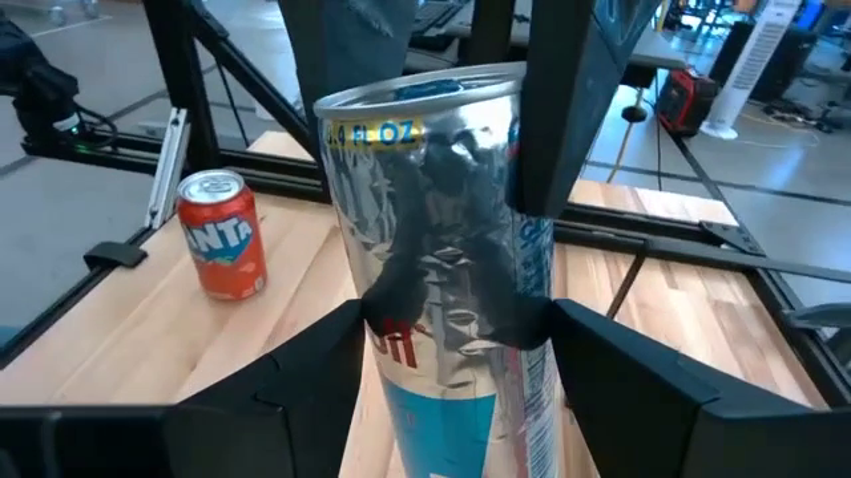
- What lateral offset separates the can at <217, 213> from the gripper's fingertips? I need it in mm. Tell me briefly.
- Should be 189mm to the left.
- what's the forward distance to the can at <217, 213> from the fingertips along the gripper's axis
I need it in mm. Tell me briefly.
- Around 258mm forward.
